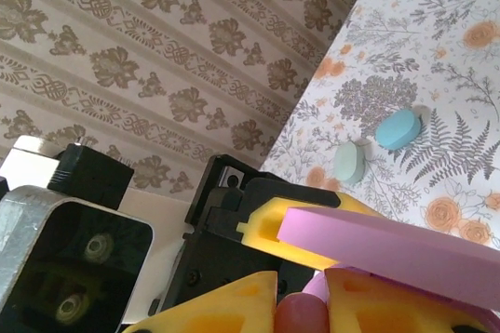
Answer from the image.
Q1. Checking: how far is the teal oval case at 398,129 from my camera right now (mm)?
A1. 471

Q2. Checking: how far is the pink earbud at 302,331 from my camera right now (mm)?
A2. 79

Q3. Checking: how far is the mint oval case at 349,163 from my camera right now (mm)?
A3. 509

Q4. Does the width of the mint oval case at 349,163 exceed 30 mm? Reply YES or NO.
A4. YES

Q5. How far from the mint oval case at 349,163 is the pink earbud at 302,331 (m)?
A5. 0.44

